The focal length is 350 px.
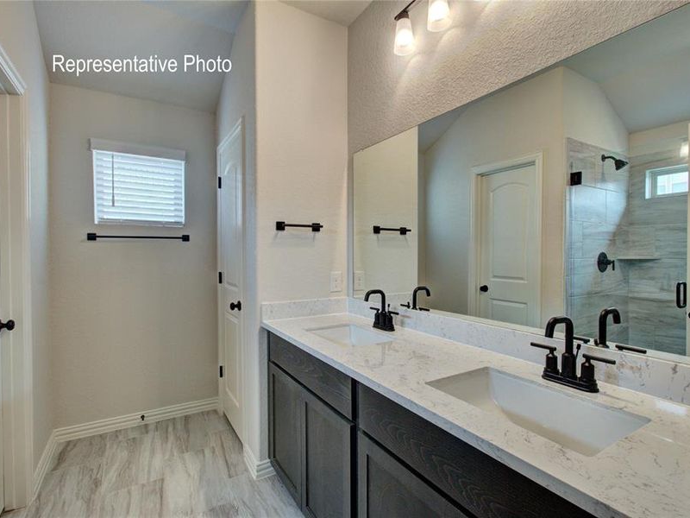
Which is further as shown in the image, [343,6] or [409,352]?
[343,6]

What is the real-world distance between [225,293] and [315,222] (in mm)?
1000

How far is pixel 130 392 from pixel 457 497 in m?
2.63

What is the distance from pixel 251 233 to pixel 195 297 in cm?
114

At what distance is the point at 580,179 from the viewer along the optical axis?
1126 mm

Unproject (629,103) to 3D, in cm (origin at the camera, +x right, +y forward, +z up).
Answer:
(86, 103, 47)

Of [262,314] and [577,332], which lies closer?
[577,332]

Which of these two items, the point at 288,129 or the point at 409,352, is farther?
the point at 288,129

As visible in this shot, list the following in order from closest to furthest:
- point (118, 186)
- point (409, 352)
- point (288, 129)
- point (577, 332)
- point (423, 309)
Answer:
1. point (577, 332)
2. point (409, 352)
3. point (423, 309)
4. point (288, 129)
5. point (118, 186)

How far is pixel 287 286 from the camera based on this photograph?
2027 millimetres

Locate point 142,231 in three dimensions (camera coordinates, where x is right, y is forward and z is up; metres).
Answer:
(-1.51, 2.62, 0.20)

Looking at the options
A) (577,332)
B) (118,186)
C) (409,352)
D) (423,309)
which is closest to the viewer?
(577,332)

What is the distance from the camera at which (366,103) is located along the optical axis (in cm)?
208

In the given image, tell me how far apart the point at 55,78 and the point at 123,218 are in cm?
97

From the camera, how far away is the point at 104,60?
2.31 m

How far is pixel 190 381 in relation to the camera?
9.20ft

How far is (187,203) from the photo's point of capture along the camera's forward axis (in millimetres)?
2758

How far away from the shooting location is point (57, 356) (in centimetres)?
239

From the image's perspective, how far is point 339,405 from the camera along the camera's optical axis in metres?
1.27

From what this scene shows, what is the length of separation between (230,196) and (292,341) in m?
1.29

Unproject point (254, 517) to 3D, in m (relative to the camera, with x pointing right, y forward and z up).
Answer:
(-0.43, 1.68, -1.24)

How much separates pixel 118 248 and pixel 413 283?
7.06 ft

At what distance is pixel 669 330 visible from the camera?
3.08 ft
